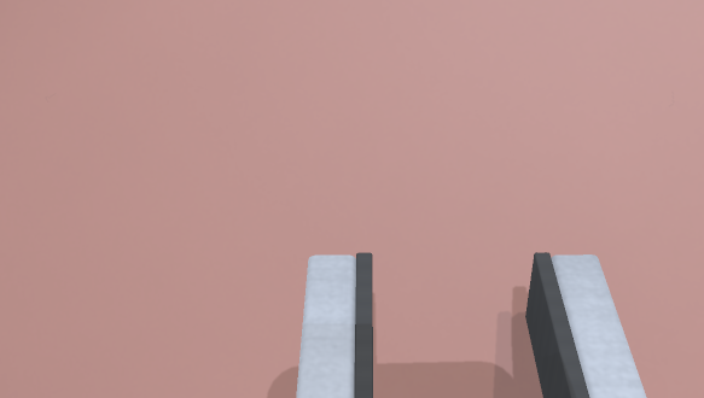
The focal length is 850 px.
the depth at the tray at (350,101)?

12.4 centimeters from the camera.

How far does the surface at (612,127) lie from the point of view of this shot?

The camera is 11.7 centimeters from the surface at (612,127).

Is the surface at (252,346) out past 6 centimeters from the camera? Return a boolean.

true

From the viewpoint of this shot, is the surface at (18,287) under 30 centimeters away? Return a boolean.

true

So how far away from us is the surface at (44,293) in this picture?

I'd estimate 13.4 centimeters.

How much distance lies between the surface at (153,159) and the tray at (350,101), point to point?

The distance is about 3.2 centimeters.

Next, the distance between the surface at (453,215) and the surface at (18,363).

I get 7.2 centimeters.

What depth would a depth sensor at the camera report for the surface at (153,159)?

The camera is 13.0 centimeters from the surface at (153,159).

